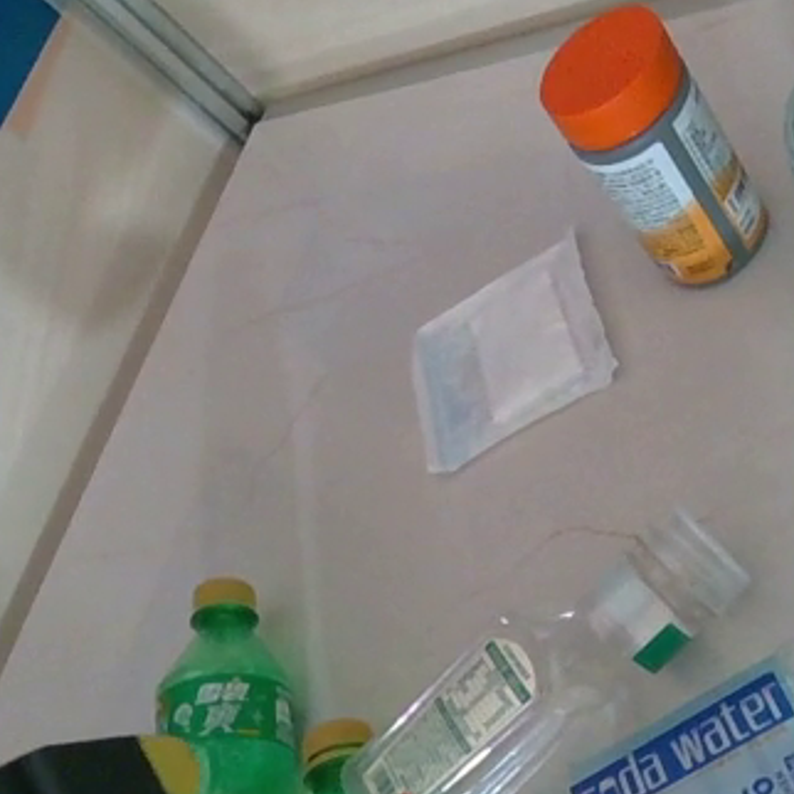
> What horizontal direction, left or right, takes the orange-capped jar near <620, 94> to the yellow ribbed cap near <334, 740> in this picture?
left
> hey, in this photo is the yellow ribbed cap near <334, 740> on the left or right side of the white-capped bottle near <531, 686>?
left
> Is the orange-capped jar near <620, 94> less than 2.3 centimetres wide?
No.
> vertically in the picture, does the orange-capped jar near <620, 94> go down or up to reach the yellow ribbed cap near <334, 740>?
down
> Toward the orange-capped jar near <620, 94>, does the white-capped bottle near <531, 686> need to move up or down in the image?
up
